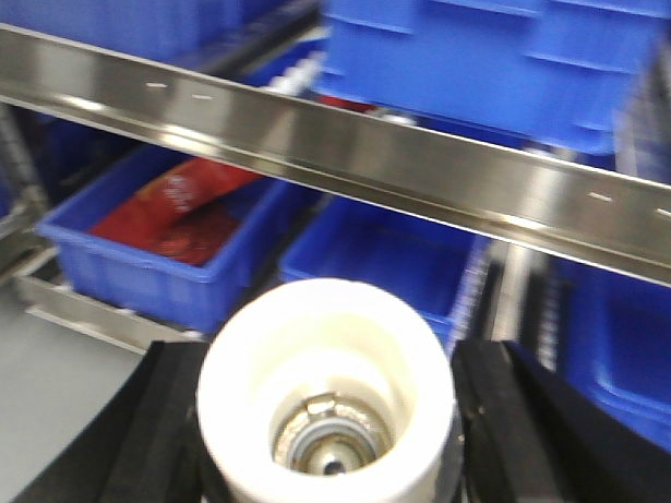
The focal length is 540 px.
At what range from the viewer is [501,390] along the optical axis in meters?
0.099

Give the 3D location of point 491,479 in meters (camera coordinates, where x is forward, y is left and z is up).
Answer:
(0.087, -0.024, -0.035)

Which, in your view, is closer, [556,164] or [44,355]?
[556,164]

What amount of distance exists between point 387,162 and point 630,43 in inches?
9.05

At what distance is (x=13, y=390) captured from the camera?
115.6cm

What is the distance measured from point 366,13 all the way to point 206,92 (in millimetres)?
187

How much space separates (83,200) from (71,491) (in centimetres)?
108.9

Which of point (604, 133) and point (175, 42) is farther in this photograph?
point (175, 42)

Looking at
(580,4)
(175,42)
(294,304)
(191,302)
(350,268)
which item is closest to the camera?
(294,304)

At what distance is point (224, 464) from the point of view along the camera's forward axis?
8.8cm

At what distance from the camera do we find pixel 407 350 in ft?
0.343

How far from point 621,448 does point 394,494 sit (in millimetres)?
33

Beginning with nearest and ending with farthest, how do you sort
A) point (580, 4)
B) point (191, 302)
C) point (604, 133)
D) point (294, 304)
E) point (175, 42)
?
1. point (294, 304)
2. point (580, 4)
3. point (604, 133)
4. point (175, 42)
5. point (191, 302)

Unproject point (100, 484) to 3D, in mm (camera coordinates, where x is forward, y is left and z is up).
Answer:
(75, 32, -31)

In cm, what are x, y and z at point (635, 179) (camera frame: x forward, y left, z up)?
(47.5, -25.8, 6.2)

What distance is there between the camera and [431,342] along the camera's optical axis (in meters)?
0.105

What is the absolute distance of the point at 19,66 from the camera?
2.115ft

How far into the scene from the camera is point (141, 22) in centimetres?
60.7

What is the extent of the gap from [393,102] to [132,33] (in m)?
0.307

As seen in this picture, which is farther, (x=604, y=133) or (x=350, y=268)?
(x=350, y=268)

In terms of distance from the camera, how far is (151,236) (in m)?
1.135

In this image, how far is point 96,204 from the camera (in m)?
1.092
